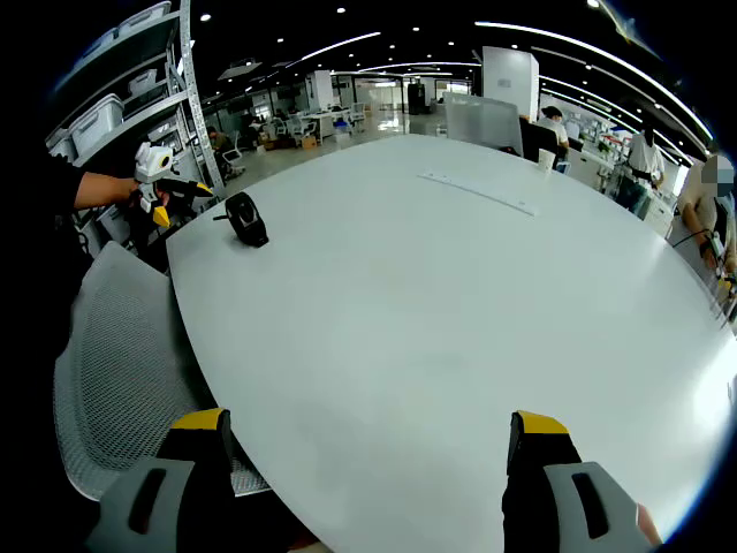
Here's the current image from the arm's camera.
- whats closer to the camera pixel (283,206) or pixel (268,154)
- Pixel (283,206)
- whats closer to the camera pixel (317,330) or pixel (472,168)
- Pixel (317,330)
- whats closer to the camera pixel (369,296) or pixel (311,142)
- Pixel (369,296)
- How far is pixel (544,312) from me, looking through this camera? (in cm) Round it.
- 24 centimeters
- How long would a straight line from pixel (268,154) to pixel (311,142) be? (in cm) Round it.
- 85 centimeters
